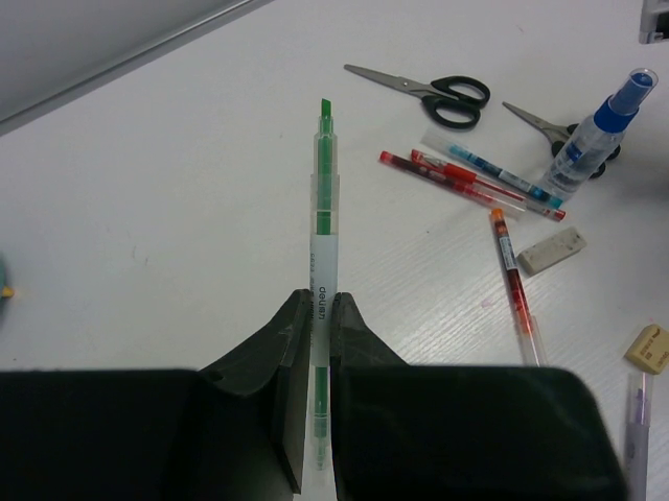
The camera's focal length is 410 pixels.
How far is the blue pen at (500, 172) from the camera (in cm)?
37.5
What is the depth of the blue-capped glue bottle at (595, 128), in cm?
30.8
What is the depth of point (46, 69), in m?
0.486
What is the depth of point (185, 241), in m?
0.375
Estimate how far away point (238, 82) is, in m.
0.446
